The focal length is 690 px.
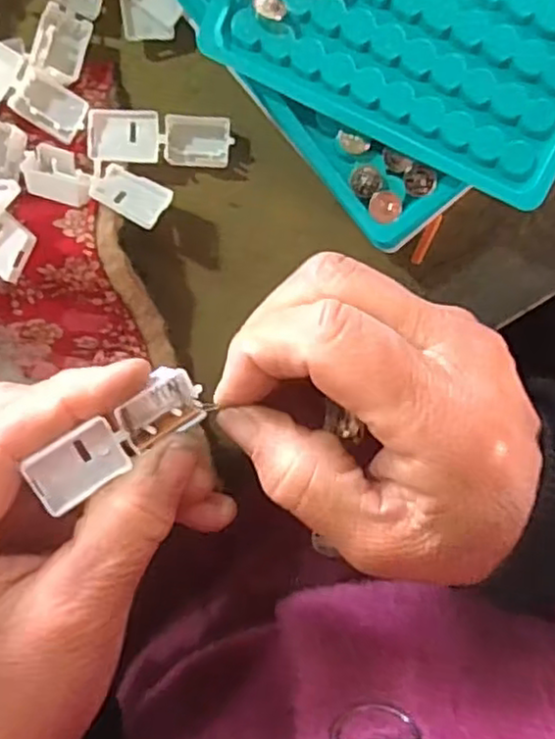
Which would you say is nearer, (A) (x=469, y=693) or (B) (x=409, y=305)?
(B) (x=409, y=305)

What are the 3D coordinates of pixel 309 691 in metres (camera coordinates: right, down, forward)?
(0.011, 0.112, 0.239)

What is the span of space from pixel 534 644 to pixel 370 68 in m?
0.213

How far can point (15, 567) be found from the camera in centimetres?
20.1

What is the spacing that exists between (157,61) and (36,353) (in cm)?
13.0

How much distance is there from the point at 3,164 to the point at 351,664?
0.740ft

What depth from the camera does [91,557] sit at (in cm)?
19.6

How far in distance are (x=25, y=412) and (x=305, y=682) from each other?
0.444 feet

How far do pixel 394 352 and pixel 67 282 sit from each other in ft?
0.457

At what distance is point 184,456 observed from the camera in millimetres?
208

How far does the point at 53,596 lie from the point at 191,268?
0.478ft

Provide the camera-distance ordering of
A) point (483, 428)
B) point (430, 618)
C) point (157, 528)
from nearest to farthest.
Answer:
1. point (483, 428)
2. point (157, 528)
3. point (430, 618)

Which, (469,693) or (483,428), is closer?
(483,428)

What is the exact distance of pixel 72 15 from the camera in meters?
0.268

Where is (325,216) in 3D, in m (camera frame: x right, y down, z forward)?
(0.020, -0.063, 0.285)

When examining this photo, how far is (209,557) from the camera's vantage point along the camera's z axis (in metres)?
0.408

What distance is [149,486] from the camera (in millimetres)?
203

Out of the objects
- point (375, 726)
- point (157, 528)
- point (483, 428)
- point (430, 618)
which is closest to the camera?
point (483, 428)

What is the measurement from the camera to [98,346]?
0.913ft

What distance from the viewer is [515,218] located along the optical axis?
0.284 meters

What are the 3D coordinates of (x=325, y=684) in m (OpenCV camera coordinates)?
(0.016, 0.109, 0.239)

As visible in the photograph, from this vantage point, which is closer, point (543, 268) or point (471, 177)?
point (471, 177)

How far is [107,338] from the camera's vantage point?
27.8 cm
